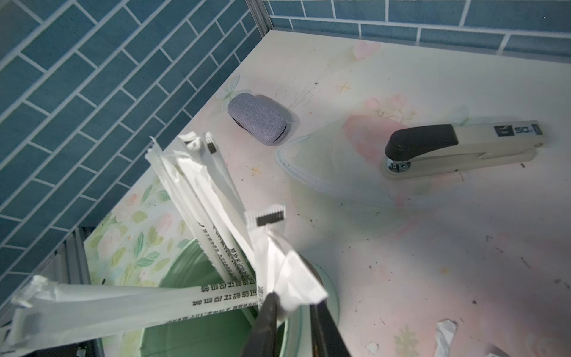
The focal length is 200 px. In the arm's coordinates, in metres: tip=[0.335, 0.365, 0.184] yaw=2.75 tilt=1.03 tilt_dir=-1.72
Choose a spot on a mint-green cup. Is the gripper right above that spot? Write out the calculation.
Mint-green cup: pixel (177, 337)
Going straight down, the gripper lands at: (289, 300)
Gap right in the picture ≈ -0.103 m
Gap up in the picture ≈ -0.022 m
Picture right, in the arm's axes = (cos(yaw), sin(yaw)) = (cos(2.75), sin(2.75)) = (-0.924, 0.382)
Picture up, in the arm's axes = (-sin(yaw), cos(yaw)) = (-0.382, -0.924)
Move = gap right × picture right + gap up × picture up = -0.103 × (-0.924, 0.382) + (-0.022) × (-0.382, -0.924) = (0.104, -0.019) m
New position = tip + move = (0.335, 0.365) + (0.104, -0.019) = (0.439, 0.346) m
Length of the move = √(0.104² + (-0.019)²) = 0.106 m
Lined up (within 0.02 m)? 0.106 ≥ 0.02, so no
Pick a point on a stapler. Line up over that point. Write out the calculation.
Stapler: pixel (427, 150)
Going straight down, the gripper lands at: (289, 300)
Gap right in the picture ≈ 0.116 m
Gap up in the picture ≈ 0.140 m
Picture right, in the arm's axes = (cos(yaw), sin(yaw)) = (cos(2.75), sin(2.75)) = (-0.924, 0.382)
Picture up, in the arm's axes = (-sin(yaw), cos(yaw)) = (-0.382, -0.924)
Move = gap right × picture right + gap up × picture up = 0.116 × (-0.924, 0.382) + 0.140 × (-0.382, -0.924) = (-0.161, -0.085) m
New position = tip + move = (0.335, 0.365) + (-0.161, -0.085) = (0.174, 0.280) m
Length of the move = √((-0.161)² + (-0.085)²) = 0.182 m
Already lined up (within 0.02 m)? 0.182 ≥ 0.02, so no
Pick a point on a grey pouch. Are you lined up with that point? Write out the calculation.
Grey pouch: pixel (258, 118)
Going straight down, the gripper lands at: (289, 300)
Gap right in the picture ≈ -0.111 m
Gap up in the picture ≈ 0.282 m
Picture right, in the arm's axes = (cos(yaw), sin(yaw)) = (cos(2.75), sin(2.75)) = (-0.924, 0.382)
Picture up, in the arm's axes = (-sin(yaw), cos(yaw)) = (-0.382, -0.924)
Move = gap right × picture right + gap up × picture up = -0.111 × (-0.924, 0.382) + 0.282 × (-0.382, -0.924) = (-0.005, -0.303) m
New position = tip + move = (0.335, 0.365) + (-0.005, -0.303) = (0.330, 0.062) m
Length of the move = √((-0.005)² + (-0.303)²) = 0.303 m
Lined up (within 0.02 m)? 0.303 ≥ 0.02, so no
